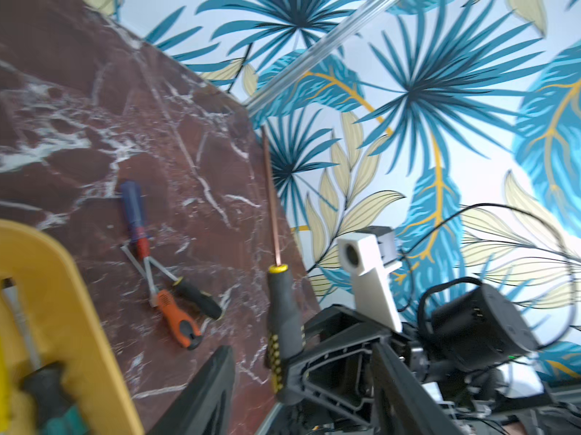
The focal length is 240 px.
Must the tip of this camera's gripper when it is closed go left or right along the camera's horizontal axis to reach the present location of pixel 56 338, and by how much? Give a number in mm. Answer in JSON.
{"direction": "left", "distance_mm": 206}

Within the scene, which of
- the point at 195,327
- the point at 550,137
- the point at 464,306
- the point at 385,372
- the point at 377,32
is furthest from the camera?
the point at 377,32

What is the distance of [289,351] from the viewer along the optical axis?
17.3 cm

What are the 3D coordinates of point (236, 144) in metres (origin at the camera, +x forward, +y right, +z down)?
(0.679, -0.145, -0.189)

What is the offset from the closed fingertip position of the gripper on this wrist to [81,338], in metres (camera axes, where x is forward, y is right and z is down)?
(0.117, -0.178, 0.044)

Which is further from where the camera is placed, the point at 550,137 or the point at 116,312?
the point at 550,137

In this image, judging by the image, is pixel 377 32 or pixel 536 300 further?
pixel 377 32

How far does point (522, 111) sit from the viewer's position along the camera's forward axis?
54.5cm

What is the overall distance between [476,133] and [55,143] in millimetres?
806

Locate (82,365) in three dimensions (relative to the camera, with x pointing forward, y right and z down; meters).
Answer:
(0.215, -0.175, 0.118)

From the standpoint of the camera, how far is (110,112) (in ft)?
1.258

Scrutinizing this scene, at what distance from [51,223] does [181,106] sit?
1.157 ft

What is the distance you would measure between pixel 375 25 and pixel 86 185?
797 mm

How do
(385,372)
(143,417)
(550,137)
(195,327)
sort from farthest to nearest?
(550,137)
(195,327)
(143,417)
(385,372)

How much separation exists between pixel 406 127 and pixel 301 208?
0.384 metres

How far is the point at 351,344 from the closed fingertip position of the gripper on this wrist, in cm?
10.6

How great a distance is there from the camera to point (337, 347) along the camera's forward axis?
182 millimetres

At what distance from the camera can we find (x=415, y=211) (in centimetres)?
65.5

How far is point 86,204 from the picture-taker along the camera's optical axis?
0.305 meters

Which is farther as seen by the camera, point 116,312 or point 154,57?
point 154,57

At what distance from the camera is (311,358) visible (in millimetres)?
173

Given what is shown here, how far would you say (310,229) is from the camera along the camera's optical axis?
79.8cm

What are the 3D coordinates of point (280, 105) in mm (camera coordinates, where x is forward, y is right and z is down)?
(841, -33, -362)

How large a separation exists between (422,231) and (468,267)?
13.8cm

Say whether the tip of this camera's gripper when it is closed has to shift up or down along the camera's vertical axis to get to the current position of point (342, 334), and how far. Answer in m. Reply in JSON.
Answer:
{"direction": "down", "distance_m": 0.038}

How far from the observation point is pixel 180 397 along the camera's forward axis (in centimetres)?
7.0

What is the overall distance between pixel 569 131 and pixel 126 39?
0.939m
